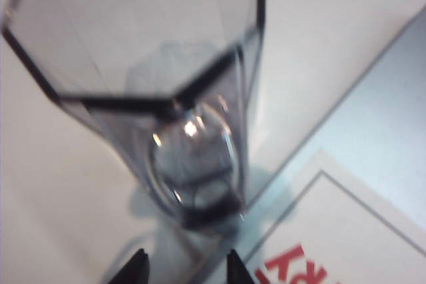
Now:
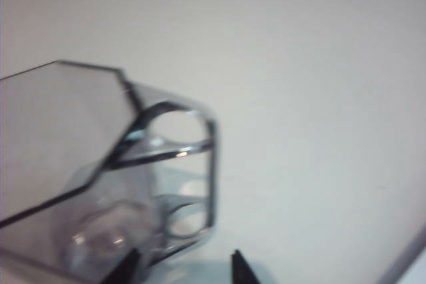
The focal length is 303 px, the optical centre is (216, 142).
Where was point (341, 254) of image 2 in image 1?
[284, 107]
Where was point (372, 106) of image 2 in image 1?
out of view
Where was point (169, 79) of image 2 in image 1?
out of view
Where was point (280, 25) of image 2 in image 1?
out of view
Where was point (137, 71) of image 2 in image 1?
out of view
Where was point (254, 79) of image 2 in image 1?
out of view
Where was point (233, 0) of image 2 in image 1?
out of view
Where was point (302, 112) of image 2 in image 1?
out of view
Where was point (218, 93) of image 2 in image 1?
out of view
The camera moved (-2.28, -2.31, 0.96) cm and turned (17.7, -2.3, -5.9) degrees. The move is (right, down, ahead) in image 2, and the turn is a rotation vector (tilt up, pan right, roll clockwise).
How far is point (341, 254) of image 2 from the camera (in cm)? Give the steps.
Same point in image 1: (284, 107)
Lens distortion: small
Corrected for the turn = (284, 107) rotated by (-17.7, 2.3, 5.9) degrees = (297, 210)
Shift in x = 297 - 341 = -44 px
Pixels from centre = 297 - 216 = 81 px
Depth = (focal length · move right - pixels from centre · move ahead) / shift = (303 · (-2.28) - 81 · 0.96) / (-44) = (-690.84 - 77.76) / (-44) = -768.6 / (-44) = 17.5 cm
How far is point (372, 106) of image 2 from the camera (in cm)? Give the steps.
Same point in image 1: out of view, so can't triangulate
Depth ≈ 24.8 cm
